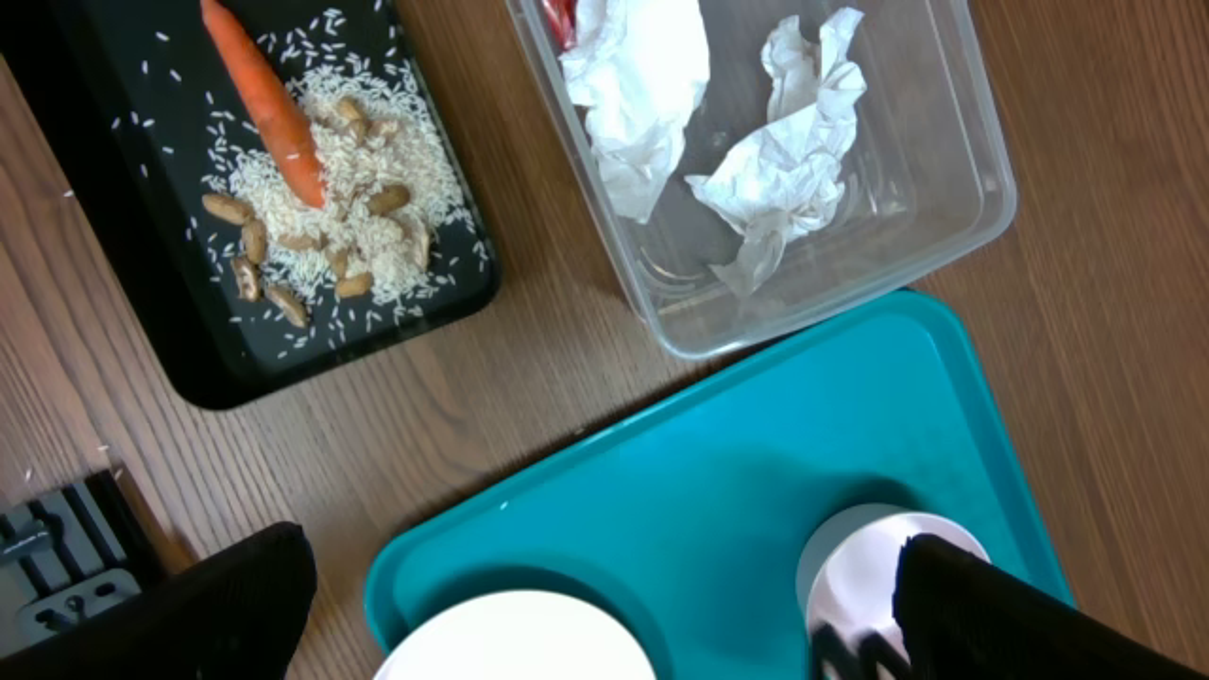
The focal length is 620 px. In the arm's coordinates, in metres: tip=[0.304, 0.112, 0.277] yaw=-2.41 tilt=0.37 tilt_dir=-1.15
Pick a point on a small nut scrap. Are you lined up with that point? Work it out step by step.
Small nut scrap: pixel (229, 208)
Where the gripper would land: (551, 347)
Offset right in the image ≈ -0.180 m
Offset up in the image ≈ 0.080 m
Image right, in the arm's axes = (cos(yaw), sin(yaw)) = (cos(-2.41), sin(-2.41)) = (-0.744, -0.668)
Image up, in the arm's axes = (-sin(yaw), cos(yaw)) = (0.668, -0.744)
Move = offset right × image right + offset up × image up = -0.180 × (-0.744, -0.668) + 0.080 × (0.668, -0.744) = (0.187, 0.061) m
New position = tip + move = (0.304, 0.112) + (0.187, 0.061) = (0.491, 0.173) m
Length of the move = √(0.187² + 0.061²) = 0.197 m
Lined up (within 0.02 m)? 0.197 ≥ 0.02, so no
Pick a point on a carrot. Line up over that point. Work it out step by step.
Carrot: pixel (284, 125)
Where the gripper would land: (551, 347)
Offset right in the image ≈ -0.140 m
Offset up in the image ≈ 0.121 m
Image right, in the arm's axes = (cos(yaw), sin(yaw)) = (cos(-2.41), sin(-2.41)) = (-0.744, -0.668)
Image up, in the arm's axes = (-sin(yaw), cos(yaw)) = (0.668, -0.744)
Move = offset right × image right + offset up × image up = -0.140 × (-0.744, -0.668) + 0.121 × (0.668, -0.744) = (0.185, 0.003) m
New position = tip + move = (0.304, 0.112) + (0.185, 0.003) = (0.489, 0.115) m
Length of the move = √(0.185² + 0.003²) = 0.185 m
Lined up before moving (within 0.02 m)? 0.185 ≥ 0.02, so no
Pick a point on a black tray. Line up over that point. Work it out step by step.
Black tray: pixel (78, 44)
Where the gripper would land: (551, 347)
Offset right in the image ≈ -0.255 m
Offset up in the image ≈ 0.165 m
Image right, in the arm's axes = (cos(yaw), sin(yaw)) = (cos(-2.41), sin(-2.41)) = (-0.744, -0.668)
Image up, in the arm's axes = (-sin(yaw), cos(yaw)) = (0.668, -0.744)
Move = offset right × image right + offset up × image up = -0.255 × (-0.744, -0.668) + 0.165 × (0.668, -0.744) = (0.300, 0.048) m
New position = tip + move = (0.304, 0.112) + (0.300, 0.048) = (0.604, 0.160) m
Length of the move = √(0.300² + 0.048²) = 0.304 m
Lined up before moving (within 0.02 m)? 0.304 ≥ 0.02, so no
